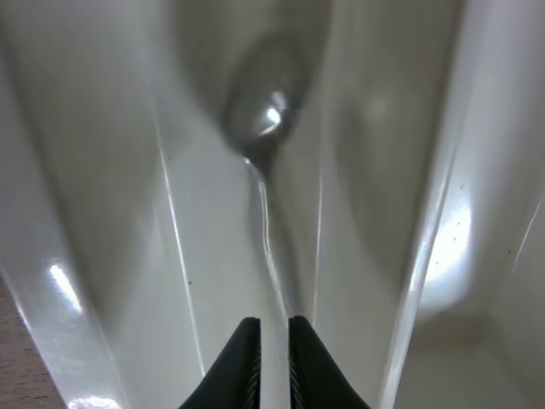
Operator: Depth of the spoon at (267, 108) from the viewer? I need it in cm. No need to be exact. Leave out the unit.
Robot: 11
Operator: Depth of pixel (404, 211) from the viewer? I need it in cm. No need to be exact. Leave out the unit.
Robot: 14
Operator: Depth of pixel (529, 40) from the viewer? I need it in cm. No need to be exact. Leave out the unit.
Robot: 11
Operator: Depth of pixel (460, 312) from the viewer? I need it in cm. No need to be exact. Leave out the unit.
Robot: 17
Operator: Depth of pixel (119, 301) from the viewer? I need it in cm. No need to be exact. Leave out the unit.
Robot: 15
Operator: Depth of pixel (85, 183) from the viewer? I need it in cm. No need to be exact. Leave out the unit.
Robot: 12
